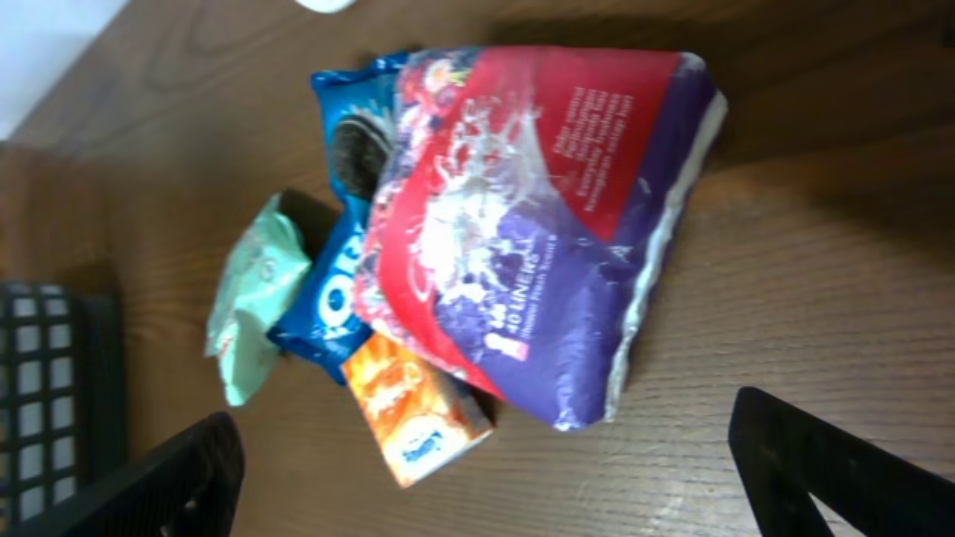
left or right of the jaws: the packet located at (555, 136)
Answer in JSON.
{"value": "right"}

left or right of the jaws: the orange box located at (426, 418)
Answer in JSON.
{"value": "left"}

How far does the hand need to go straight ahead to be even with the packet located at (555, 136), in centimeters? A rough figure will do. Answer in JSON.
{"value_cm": 9}

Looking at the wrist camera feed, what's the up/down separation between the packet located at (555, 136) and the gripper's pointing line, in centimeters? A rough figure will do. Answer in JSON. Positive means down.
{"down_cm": -4}

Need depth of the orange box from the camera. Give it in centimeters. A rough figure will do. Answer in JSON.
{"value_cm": 22}

